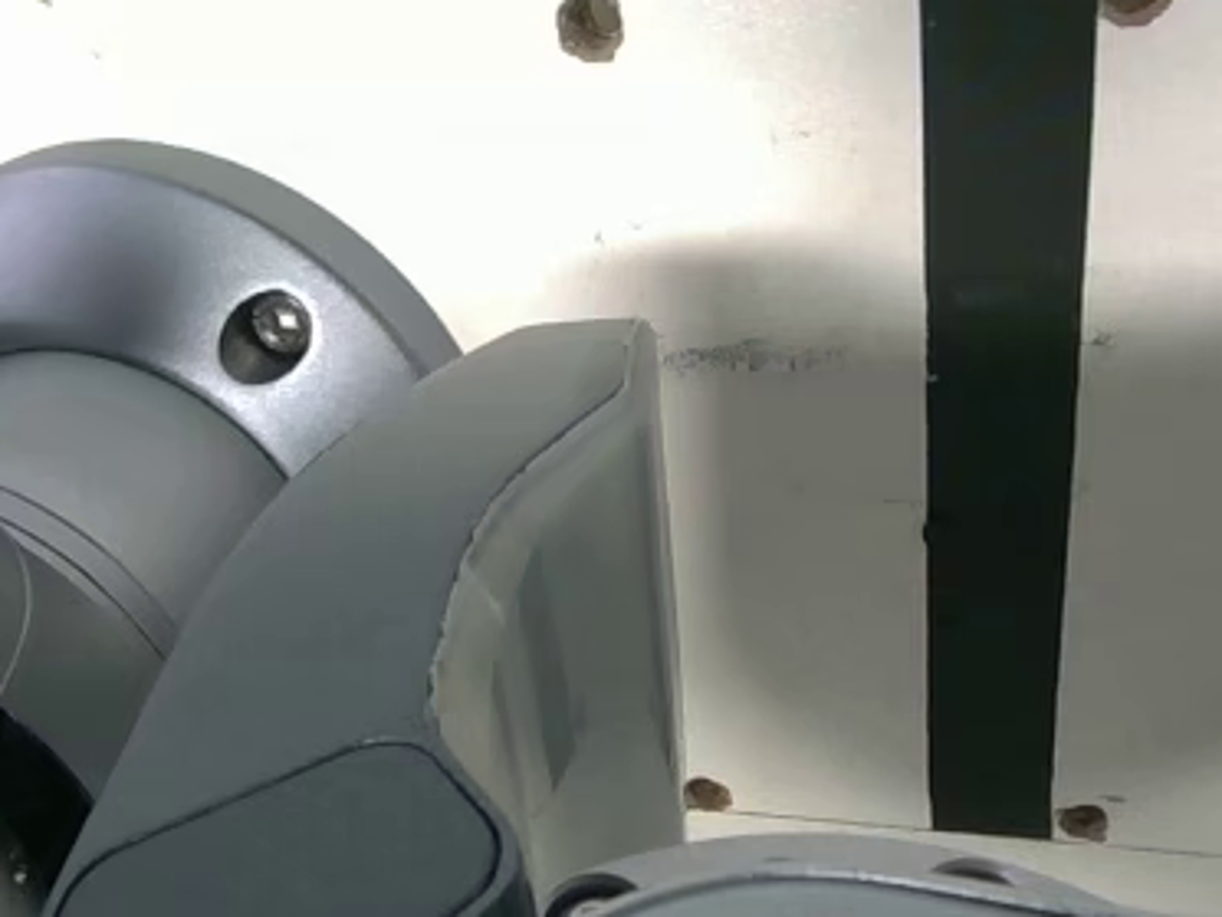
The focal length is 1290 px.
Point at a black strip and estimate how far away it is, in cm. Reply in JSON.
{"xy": [1010, 353], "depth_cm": 17.2}
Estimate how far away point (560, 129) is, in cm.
16.9
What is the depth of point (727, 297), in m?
0.176
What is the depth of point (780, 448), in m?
0.188
